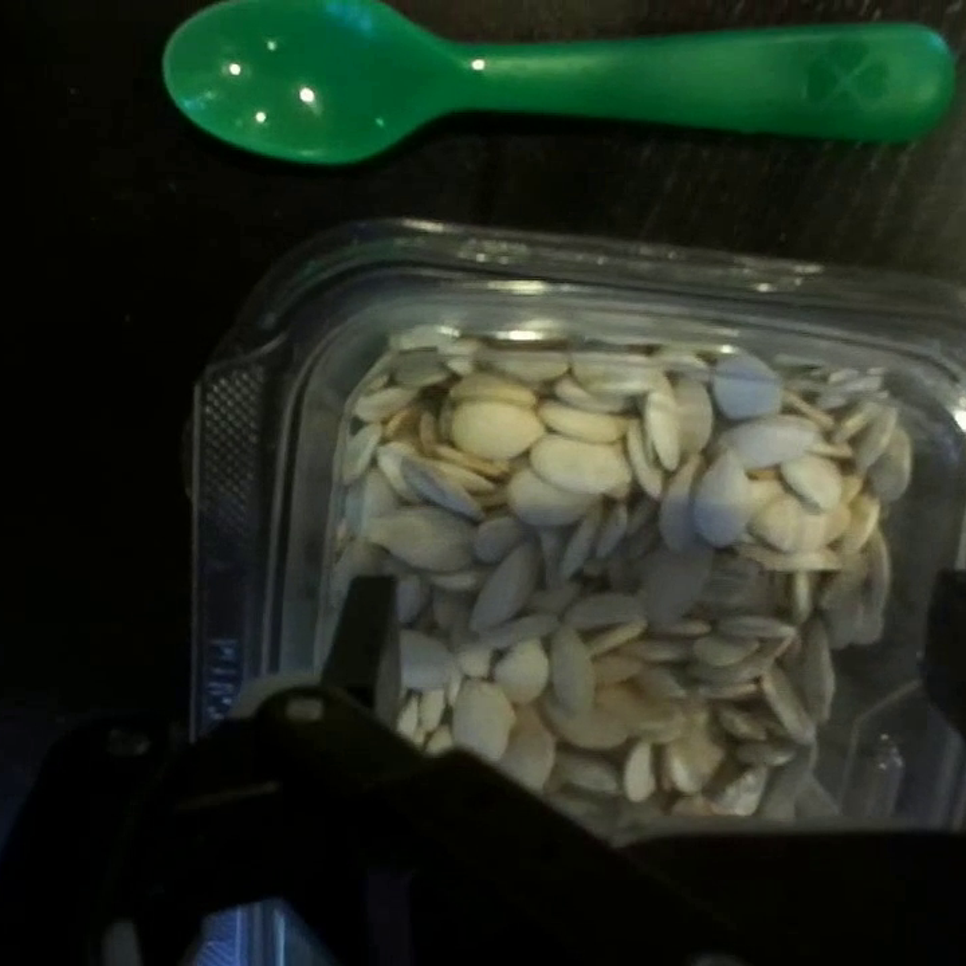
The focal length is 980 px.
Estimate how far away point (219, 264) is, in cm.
22.0
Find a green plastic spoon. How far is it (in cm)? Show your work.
Position in the image: (306, 78)
Edge pixels: (165, 82), (953, 82)
Size in pixels = 953 - 165 = 788 px
Real size ~ 16.0 cm
Distance = focal length * real size / size in pixels = 980 * 16.0 / 788 = 19.9 cm
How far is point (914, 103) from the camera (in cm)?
20.1
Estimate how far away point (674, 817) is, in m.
0.208
